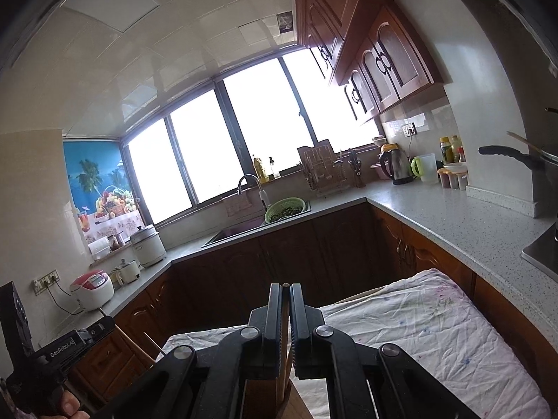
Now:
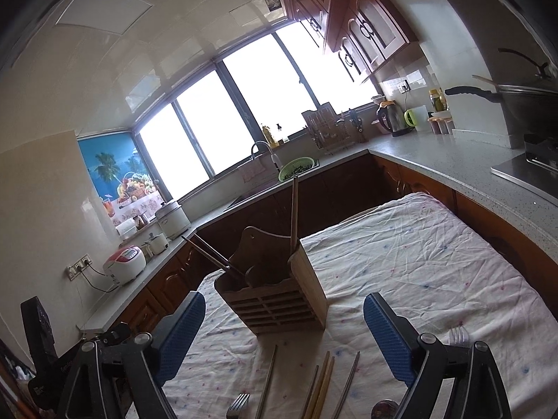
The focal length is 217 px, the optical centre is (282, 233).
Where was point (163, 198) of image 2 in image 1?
[142, 219]
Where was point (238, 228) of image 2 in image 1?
[215, 266]
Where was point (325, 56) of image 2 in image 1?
[330, 88]
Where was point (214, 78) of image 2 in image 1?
[211, 98]
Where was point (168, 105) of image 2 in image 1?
[161, 120]
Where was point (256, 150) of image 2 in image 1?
[244, 182]
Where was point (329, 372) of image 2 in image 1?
out of view
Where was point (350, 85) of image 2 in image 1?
[352, 123]
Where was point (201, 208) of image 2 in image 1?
[179, 237]
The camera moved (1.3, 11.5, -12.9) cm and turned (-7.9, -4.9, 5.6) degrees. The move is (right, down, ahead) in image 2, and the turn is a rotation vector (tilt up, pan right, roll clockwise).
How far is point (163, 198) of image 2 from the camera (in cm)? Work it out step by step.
Match in image 1: (142, 219)
Lens distortion: too large to triangulate
Depth ~ 233.8 cm
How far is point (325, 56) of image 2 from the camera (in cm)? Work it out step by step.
Match in image 1: (330, 88)
Lens distortion: too large to triangulate
Depth ~ 151.3 cm
